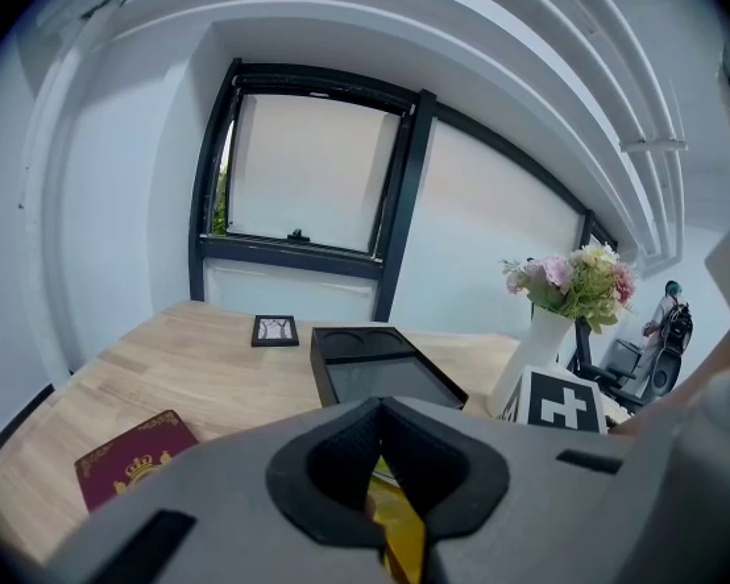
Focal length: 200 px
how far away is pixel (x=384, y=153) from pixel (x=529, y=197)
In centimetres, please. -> 99.3 centimetres.
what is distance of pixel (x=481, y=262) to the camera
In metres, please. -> 1.079 metres.
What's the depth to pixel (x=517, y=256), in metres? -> 1.118 metres.
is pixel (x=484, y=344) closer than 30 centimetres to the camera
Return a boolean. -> False
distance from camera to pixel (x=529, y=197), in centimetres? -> 101.6 centimetres.
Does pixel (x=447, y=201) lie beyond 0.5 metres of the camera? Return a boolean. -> True
